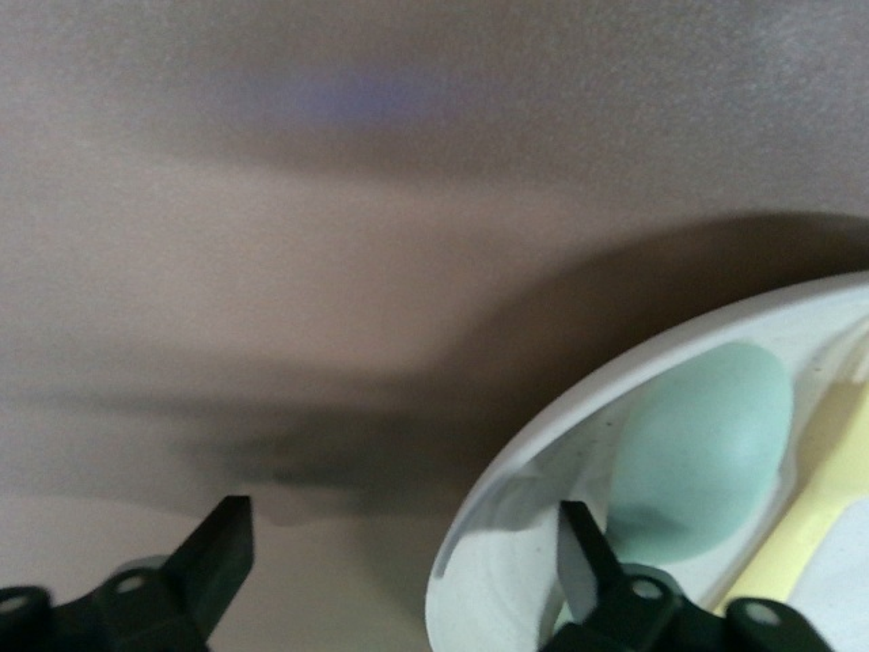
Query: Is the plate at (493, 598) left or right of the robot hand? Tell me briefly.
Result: In this image, the plate at (493, 598) sits on the gripper's right.
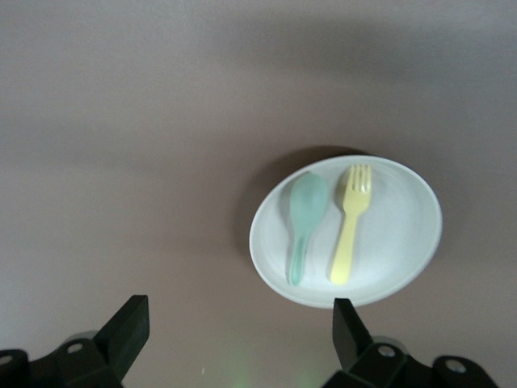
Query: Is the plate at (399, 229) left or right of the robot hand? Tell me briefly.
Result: In this image, the plate at (399, 229) sits on the gripper's right.
